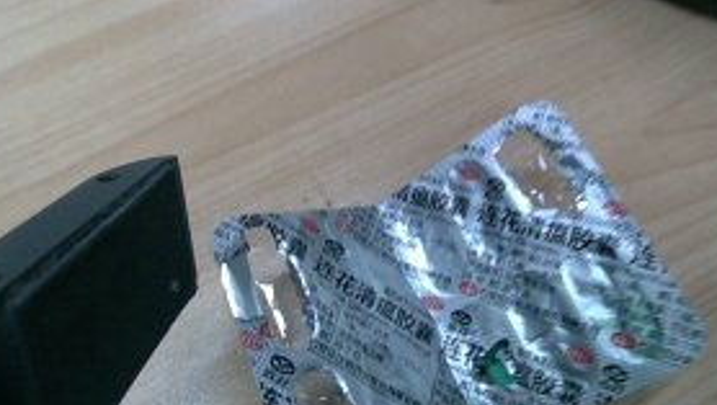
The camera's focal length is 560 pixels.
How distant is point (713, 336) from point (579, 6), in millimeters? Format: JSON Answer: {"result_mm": 94}
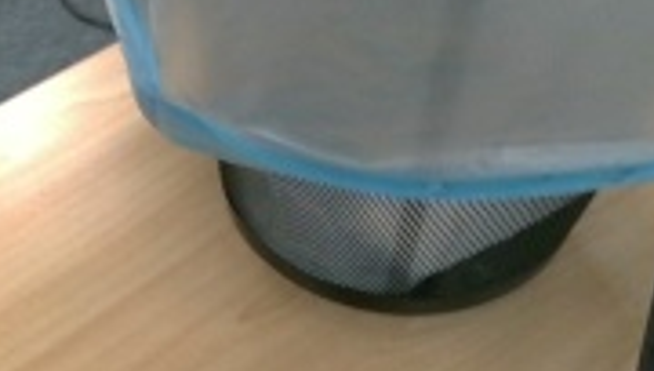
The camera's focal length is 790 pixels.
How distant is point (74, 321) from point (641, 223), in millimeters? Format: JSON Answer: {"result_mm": 290}
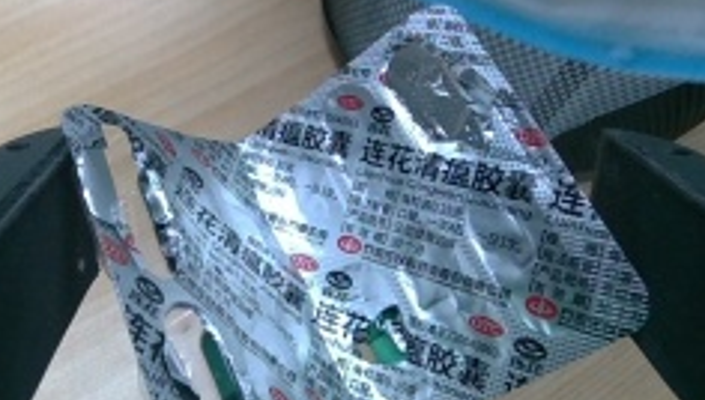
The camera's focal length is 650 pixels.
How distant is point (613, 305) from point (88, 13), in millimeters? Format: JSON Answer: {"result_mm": 280}
